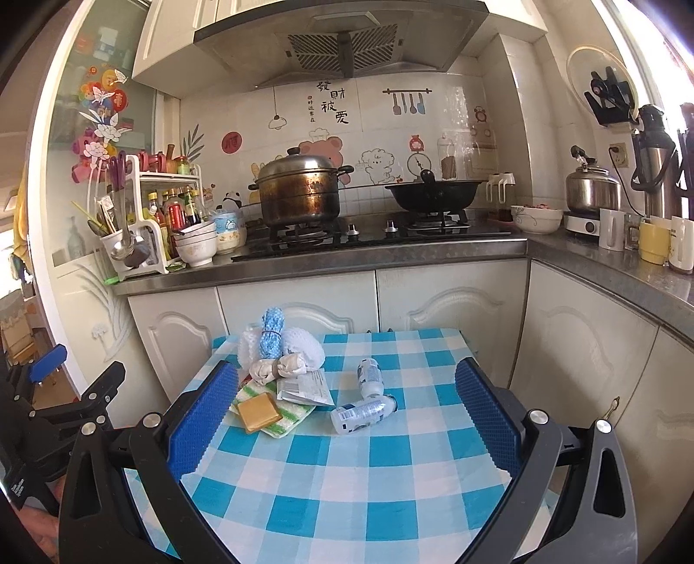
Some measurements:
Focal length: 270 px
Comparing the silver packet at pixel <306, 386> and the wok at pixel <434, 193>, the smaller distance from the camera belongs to the silver packet.
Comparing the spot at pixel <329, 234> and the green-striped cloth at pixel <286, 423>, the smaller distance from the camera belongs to the green-striped cloth at pixel <286, 423>.
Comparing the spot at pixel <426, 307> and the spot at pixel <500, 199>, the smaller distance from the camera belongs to the spot at pixel <426, 307>.
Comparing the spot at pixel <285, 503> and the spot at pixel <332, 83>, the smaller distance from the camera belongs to the spot at pixel <285, 503>.
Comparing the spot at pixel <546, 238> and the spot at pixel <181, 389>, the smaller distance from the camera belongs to the spot at pixel <546, 238>.
